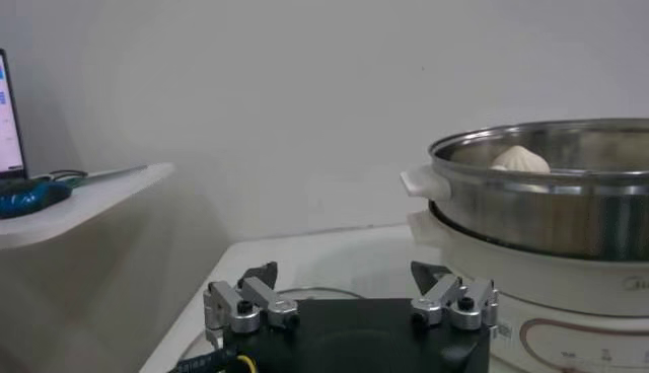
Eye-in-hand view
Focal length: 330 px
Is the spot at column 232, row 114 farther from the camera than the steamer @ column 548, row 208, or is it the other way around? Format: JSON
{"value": "spot at column 232, row 114"}
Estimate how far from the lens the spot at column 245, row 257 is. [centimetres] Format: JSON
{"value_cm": 70}
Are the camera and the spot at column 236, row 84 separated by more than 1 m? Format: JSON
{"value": false}
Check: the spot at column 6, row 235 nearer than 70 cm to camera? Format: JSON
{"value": true}
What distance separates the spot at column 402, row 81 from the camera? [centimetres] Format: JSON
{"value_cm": 66}
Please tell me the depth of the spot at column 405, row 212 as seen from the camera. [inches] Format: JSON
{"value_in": 29}
